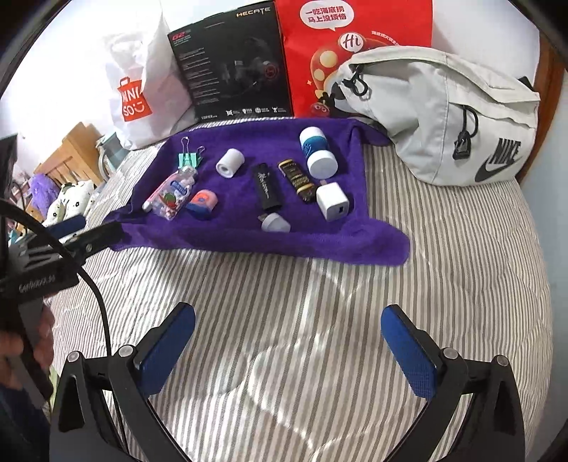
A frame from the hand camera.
What distance is the black lighter @ <266, 188> from the camera at? Use a full sentence.
From the lens, the black lighter @ <266, 188> is about 25.6 cm away.
What is the depth value of the white charger cube @ <333, 201>? Use a full sentence.
The range from the camera to the white charger cube @ <333, 201> is 21.5 cm.
How far does the purple fleece towel @ <227, 242> lie from the point of view of this shot? Use a full sentence.
The purple fleece towel @ <227, 242> sits 21.3 cm from the camera.
Can you measure the black lighter @ <266, 188> to the striped bed @ <320, 302>? Use a full sentence.
The vector from the black lighter @ <266, 188> to the striped bed @ <320, 302> has a length of 14.4 cm.
Based on this photo, what's the distance between the purple fleece towel @ <227, 242> and the white charger cube @ <333, 201>? Reply in plain English.
Straight-line distance, the purple fleece towel @ <227, 242> to the white charger cube @ <333, 201>: 11.3 cm.
Which is the far one, pixel <405, 107> or pixel <387, 154>? Use a full sentence.
Between pixel <405, 107> and pixel <387, 154>, the greater distance from the camera belongs to pixel <387, 154>.
